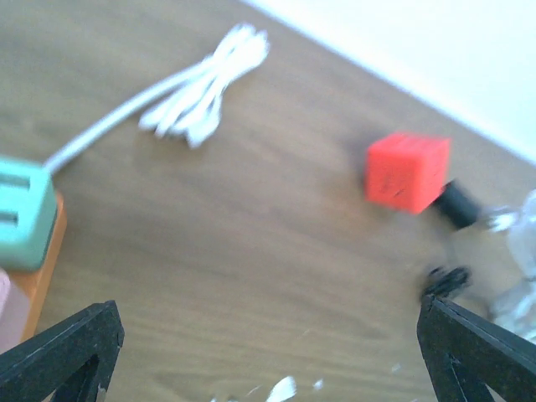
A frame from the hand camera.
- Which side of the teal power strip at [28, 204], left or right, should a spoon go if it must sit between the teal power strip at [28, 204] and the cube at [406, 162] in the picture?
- Right.
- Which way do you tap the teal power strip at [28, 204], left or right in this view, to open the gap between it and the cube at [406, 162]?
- Left.
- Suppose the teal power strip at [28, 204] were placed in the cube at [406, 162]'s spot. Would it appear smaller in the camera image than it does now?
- Yes.
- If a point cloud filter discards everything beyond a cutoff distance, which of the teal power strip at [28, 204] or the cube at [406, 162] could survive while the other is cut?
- The teal power strip.
